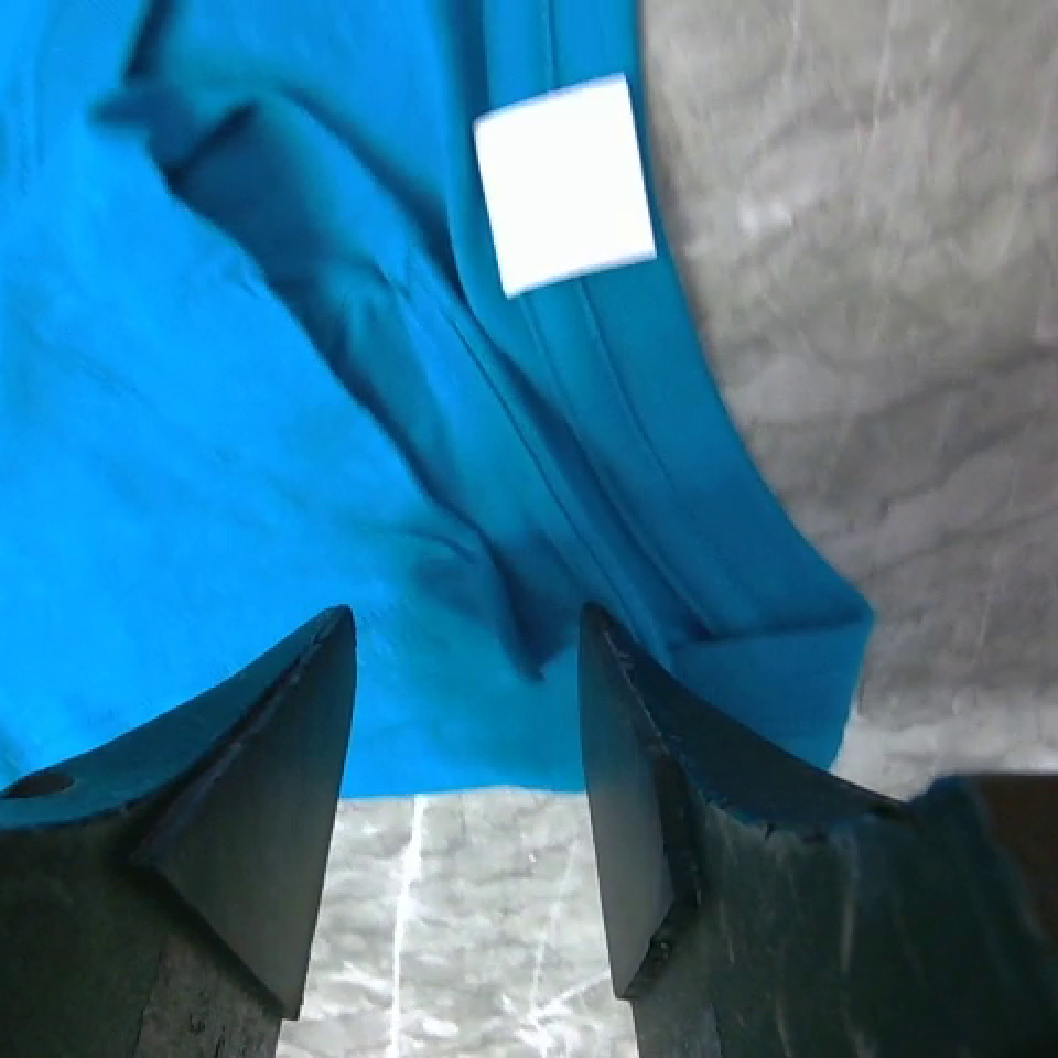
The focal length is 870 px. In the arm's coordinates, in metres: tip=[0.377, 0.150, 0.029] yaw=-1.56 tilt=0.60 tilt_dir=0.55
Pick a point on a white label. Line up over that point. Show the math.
White label: pixel (556, 155)
Where the gripper would land: (485, 605)
Error right in the image ≈ 0.013 m
Error up in the image ≈ 0.076 m
Image right, in the arm's axes = (cos(yaw), sin(yaw)) = (cos(-1.56), sin(-1.56)) = (0.011, -1.000)
Image up, in the arm's axes = (-sin(yaw), cos(yaw)) = (1.000, 0.011)
Move = error right · image right + error up · image up = 0.013 · (0.011, -1.000) + 0.076 · (1.000, 0.011) = (0.076, -0.012) m
New position = tip + move = (0.377, 0.150) + (0.076, -0.012) = (0.453, 0.138) m
Length of the move = √(0.076² + (-0.012)²) = 0.077 m
Lined up already (within 0.02 m)? 0.077 ≥ 0.02, so no
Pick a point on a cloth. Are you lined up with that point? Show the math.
Cloth: pixel (159, 369)
Where the gripper would land: (485, 605)
Error right in the image ≈ -0.063 m
Error up in the image ≈ 0.040 m
Image right, in the arm's axes = (cos(yaw), sin(yaw)) = (cos(-1.56), sin(-1.56)) = (0.011, -1.000)
Image up, in the arm's axes = (-sin(yaw), cos(yaw)) = (1.000, 0.011)
Move = error right · image right + error up · image up = -0.063 · (0.011, -1.000) + 0.040 · (1.000, 0.011) = (0.039, 0.063) m
New position = tip + move = (0.377, 0.150) + (0.039, 0.063) = (0.416, 0.213) m
Length of the move = √(0.039² + 0.063²) = 0.074 m
Lined up (within 0.02 m)? 0.074 ≥ 0.02, so no
